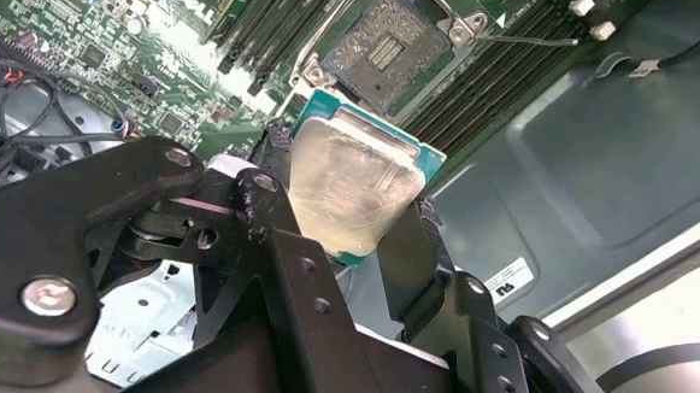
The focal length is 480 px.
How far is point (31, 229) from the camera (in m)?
0.069
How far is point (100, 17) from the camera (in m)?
0.270
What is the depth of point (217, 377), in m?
0.066
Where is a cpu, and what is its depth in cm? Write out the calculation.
Location: (351, 182)
Endpoints: (290, 150), (400, 212)
Span in pixels = √((400 − 290)² + (212 − 150)²) = 126 px
Physical span ≈ 4.0 cm
Depth = focal length × physical span ÷ span in pixels = 480 × 4.0 ÷ 126 = 15.2 cm
